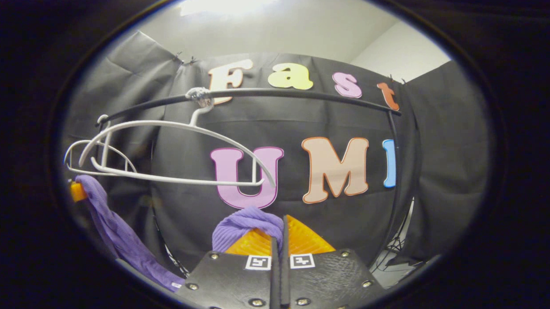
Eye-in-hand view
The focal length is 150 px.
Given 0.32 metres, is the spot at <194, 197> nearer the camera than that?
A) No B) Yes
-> A) No
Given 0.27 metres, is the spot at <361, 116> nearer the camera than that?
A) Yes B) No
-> B) No
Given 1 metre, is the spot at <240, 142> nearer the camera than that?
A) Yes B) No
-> A) Yes
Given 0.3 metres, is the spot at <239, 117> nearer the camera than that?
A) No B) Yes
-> A) No
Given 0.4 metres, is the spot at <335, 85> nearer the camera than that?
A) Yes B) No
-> B) No
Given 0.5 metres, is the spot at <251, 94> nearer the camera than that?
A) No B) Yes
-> B) Yes
